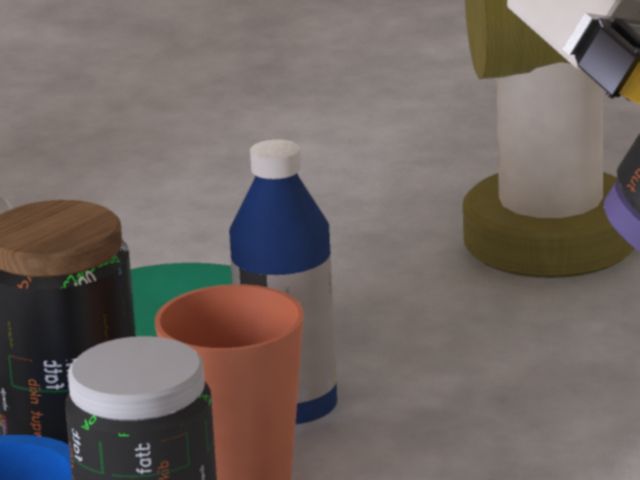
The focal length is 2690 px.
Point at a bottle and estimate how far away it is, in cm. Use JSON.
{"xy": [290, 263], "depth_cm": 161.6}
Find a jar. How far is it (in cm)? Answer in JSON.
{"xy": [56, 305], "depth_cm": 155.4}
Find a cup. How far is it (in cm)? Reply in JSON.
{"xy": [245, 372], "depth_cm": 151.8}
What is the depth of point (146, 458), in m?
1.404
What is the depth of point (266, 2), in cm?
237.3
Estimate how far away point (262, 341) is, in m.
1.590
